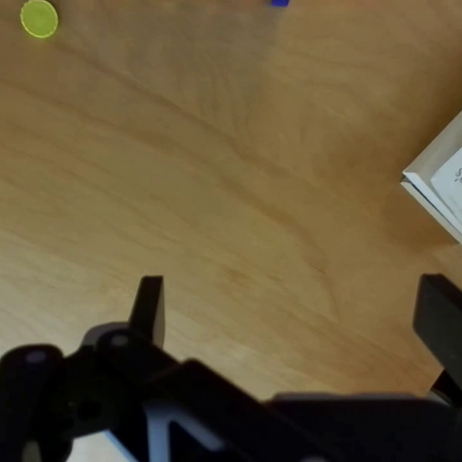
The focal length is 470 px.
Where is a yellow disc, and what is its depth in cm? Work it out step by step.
Location: (39, 24)
Opposite edges: (21, 19), (58, 19)
Span in pixels = 58 - 21 = 37 px
Real span ≈ 3.2 cm
Distance = focal length × real span / span in pixels = 470 × 3.2 / 37 = 40.6 cm
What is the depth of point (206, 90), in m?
0.46
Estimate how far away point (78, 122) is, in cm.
45.2
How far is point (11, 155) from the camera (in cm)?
45.2
